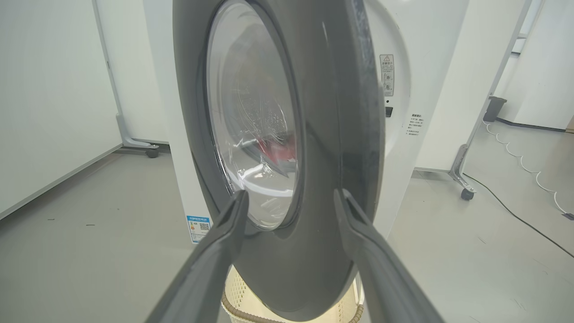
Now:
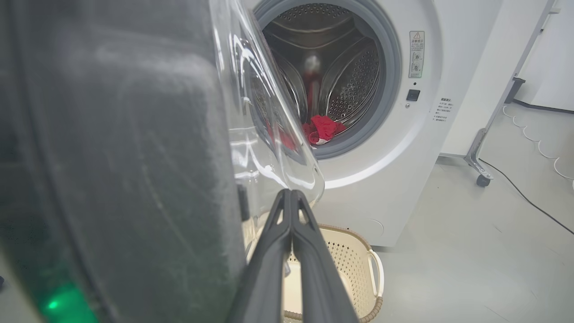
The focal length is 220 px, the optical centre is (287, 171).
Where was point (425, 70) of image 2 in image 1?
[396, 89]
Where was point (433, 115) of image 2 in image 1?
[406, 129]
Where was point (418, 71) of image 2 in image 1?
[389, 90]
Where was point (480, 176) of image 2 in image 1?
[464, 189]
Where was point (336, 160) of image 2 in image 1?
hidden
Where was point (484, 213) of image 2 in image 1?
[470, 226]
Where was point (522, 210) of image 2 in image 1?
[507, 222]
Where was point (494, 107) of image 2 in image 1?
[473, 124]
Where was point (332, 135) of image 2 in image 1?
hidden
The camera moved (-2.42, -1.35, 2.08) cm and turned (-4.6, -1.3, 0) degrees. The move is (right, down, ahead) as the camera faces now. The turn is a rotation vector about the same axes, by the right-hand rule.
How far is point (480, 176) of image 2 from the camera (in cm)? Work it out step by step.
Same point in image 1: (464, 189)
Lens distortion: too large to triangulate
Depth by eye ≈ 99.3 cm
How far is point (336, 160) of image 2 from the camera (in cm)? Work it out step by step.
Same point in image 1: hidden, so can't triangulate
Depth by eye ≈ 50.7 cm
